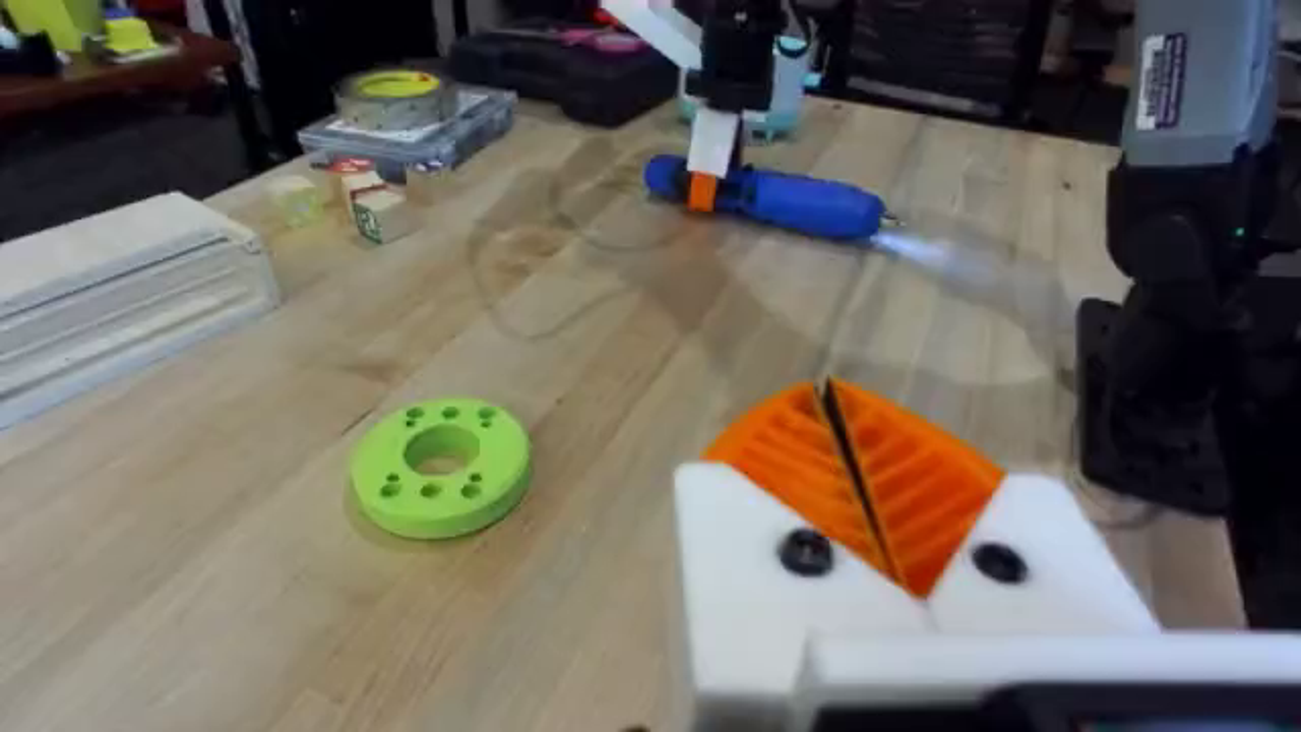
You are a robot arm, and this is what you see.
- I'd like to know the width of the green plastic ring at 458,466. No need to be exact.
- 9 cm
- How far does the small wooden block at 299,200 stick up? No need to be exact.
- 3 cm
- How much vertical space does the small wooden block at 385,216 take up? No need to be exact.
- 3 cm
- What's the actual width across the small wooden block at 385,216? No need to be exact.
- 5 cm
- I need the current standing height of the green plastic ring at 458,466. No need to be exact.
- 2 cm
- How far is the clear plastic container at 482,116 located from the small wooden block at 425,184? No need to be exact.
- 14 cm
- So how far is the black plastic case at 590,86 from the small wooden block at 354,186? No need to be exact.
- 30 cm
